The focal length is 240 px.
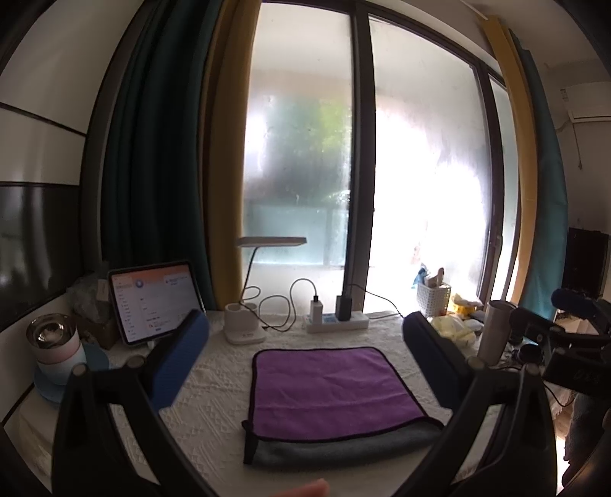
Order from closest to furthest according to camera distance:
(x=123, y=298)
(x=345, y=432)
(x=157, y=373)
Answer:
(x=157, y=373)
(x=345, y=432)
(x=123, y=298)

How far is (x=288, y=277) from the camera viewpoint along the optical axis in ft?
2.783

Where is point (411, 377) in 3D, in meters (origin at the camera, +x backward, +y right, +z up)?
(-0.410, 0.233, -0.280)

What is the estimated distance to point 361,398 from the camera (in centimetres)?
36.1

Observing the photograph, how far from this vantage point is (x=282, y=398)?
356 mm

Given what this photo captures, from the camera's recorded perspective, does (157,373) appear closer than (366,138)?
Yes

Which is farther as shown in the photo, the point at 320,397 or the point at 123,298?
the point at 123,298

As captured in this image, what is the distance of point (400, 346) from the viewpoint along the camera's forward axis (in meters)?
0.544

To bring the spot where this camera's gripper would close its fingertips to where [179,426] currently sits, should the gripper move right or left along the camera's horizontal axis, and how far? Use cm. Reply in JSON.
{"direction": "left", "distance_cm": 19.4}

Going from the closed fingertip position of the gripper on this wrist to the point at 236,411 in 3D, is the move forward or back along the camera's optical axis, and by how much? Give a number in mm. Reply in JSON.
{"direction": "forward", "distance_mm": 181}

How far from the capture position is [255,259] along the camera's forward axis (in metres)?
0.810

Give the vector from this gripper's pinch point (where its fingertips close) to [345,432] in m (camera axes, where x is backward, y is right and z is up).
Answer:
(-0.146, 0.066, -0.253)

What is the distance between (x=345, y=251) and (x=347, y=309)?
275mm

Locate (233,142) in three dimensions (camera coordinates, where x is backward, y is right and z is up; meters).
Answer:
(-0.552, -0.185, 0.277)

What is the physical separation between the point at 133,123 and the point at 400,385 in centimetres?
94.5

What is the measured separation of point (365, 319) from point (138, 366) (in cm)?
67.0

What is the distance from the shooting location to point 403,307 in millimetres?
810

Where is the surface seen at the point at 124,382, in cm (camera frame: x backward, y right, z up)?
(-5.1, -6.0, -4.5)

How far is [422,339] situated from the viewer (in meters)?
0.086

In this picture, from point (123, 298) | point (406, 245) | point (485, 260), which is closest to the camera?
point (123, 298)

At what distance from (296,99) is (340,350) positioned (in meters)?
0.834

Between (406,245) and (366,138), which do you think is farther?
(406,245)

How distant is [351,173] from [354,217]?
0.163m

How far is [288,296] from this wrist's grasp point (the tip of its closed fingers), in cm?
74.7

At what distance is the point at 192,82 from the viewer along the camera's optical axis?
44.9 cm

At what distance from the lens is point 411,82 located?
0.764 metres

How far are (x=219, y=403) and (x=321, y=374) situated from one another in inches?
8.49
